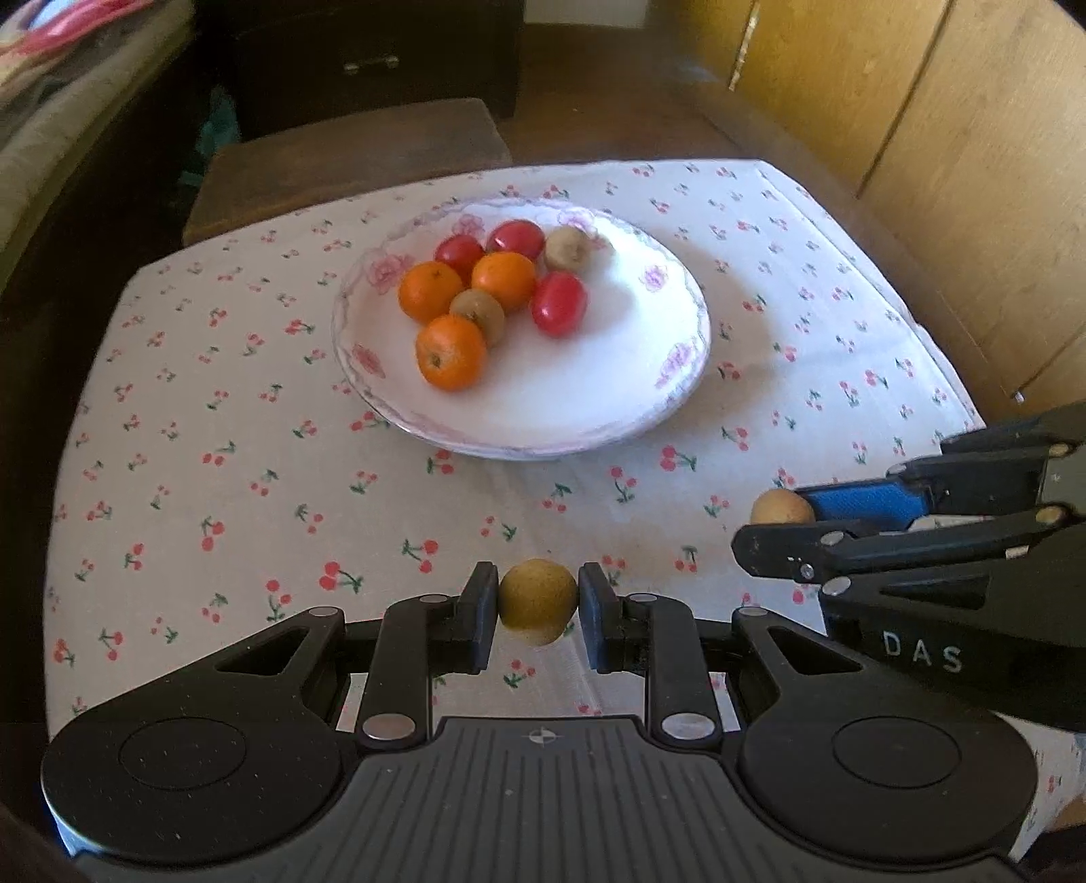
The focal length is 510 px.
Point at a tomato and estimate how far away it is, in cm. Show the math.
Pixel: (560, 301)
Endpoints: (534, 295), (584, 313)
Span in pixels = sqrt((584 - 534)**2 + (313 - 295)**2) = 53 px
Physical span ~ 2.7 cm
Depth = focal length * physical span / span in pixels = 510 * 2.7 / 53 = 26.0 cm
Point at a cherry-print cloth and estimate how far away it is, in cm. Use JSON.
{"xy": [231, 488], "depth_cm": 20.7}
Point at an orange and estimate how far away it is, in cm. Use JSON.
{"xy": [427, 286], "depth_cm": 23.7}
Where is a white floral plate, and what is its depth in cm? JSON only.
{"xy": [548, 400], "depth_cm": 23.9}
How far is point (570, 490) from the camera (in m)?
0.224
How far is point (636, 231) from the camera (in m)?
0.271
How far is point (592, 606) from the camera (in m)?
0.118
